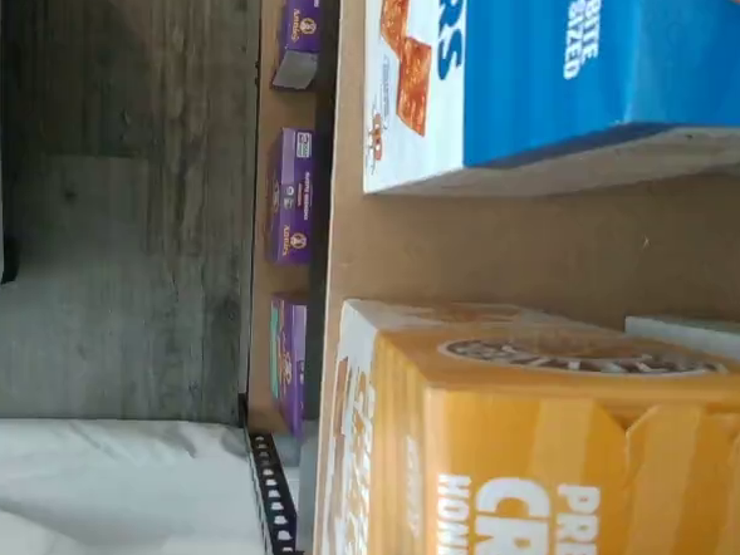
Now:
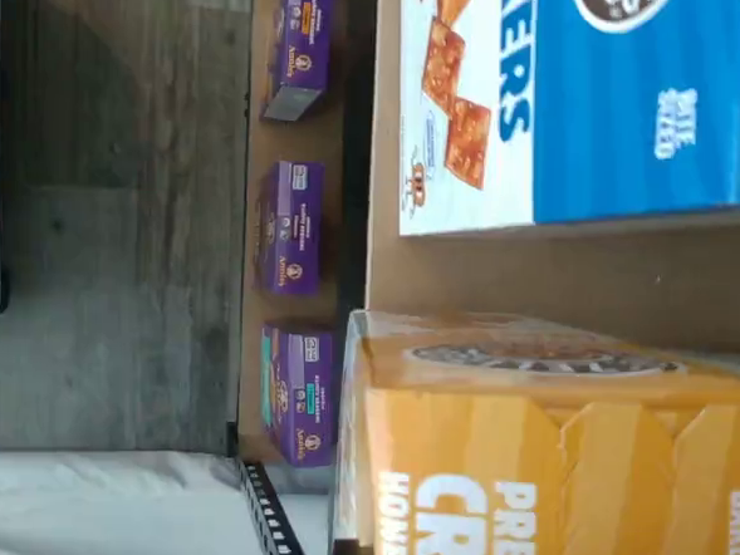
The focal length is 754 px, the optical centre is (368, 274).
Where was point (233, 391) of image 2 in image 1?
[244, 362]
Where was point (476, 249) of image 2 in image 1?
[447, 208]
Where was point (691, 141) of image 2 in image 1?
[594, 53]
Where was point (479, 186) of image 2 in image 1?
[422, 132]
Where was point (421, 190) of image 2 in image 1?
[379, 142]
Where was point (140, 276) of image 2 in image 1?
[151, 247]
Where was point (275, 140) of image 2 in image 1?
[284, 108]
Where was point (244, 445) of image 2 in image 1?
[253, 416]
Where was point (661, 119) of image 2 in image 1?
[570, 34]
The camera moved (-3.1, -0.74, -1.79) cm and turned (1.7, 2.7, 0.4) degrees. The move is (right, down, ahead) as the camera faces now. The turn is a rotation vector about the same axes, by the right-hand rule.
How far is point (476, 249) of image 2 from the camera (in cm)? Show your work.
Match in image 1: (447, 208)
Lens distortion: small
Corrected for the turn = (447, 208) rotated by (-1.7, -2.7, -0.4) degrees = (411, 230)
Disparity in x = 411 − 476 = -65 px
Pixels from centre = 411 − 368 = 43 px
Depth = (focal length × move right − pixels from centre × move ahead) / disparity = (754 × (-3.1) − 43 × (-1.79)) / (-65) = (-2337.4 − (-76.97)) / (-65) = -2260.43 / (-65) = 34.8 cm
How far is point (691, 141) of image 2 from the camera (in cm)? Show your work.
Match in image 1: (594, 53)
Lens distortion: small
Corrected for the turn = (594, 53) rotated by (-1.7, -2.7, -0.4) degrees = (553, 78)
Disparity in x = 553 − 691 = -138 px
Pixels from centre = 553 − 368 = 185 px
Depth = (focal length × move right − pixels from centre × move ahead) / disparity = (754 × (-3.1) − 185 × (-1.79)) / (-138) = (-2337.4 − (-331.15)) / (-138) = -2006.25 / (-138) = 14.5 cm
